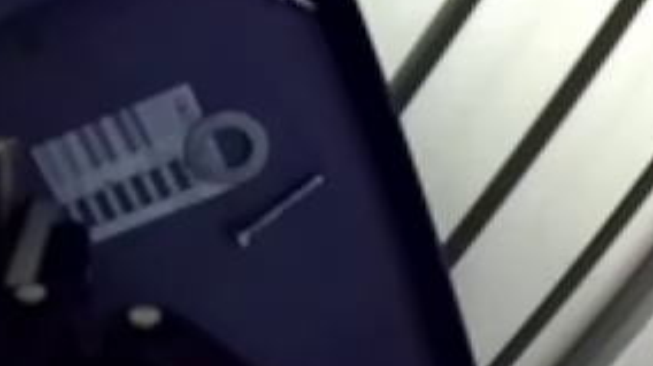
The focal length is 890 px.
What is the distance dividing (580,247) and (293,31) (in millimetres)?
135

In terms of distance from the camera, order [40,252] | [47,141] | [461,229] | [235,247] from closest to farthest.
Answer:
1. [40,252]
2. [47,141]
3. [235,247]
4. [461,229]

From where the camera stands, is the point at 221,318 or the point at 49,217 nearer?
the point at 49,217

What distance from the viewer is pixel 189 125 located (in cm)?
25.1

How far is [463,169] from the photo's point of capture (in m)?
0.283

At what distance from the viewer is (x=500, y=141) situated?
281 mm

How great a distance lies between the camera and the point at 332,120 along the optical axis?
260 millimetres

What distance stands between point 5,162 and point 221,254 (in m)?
0.115

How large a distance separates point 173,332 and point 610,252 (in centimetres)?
22.4

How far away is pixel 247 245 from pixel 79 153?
5.9cm

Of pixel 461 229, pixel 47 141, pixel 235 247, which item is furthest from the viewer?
pixel 461 229

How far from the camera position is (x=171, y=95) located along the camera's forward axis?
0.808ft

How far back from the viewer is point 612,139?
290 millimetres

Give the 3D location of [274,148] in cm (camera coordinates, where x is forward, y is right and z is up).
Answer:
(26.0, -1.5, 1.0)

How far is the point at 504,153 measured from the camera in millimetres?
283

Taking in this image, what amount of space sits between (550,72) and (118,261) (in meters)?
0.148

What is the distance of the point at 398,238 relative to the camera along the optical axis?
0.280m

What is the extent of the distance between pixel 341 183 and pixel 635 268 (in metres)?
0.127

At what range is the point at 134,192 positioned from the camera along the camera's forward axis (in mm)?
256

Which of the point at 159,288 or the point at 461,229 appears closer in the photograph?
the point at 159,288

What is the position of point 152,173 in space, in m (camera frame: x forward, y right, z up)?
(0.255, -0.051, 0.003)

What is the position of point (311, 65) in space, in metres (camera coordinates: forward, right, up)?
(0.251, -0.004, 0.033)

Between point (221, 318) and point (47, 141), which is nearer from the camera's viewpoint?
point (47, 141)
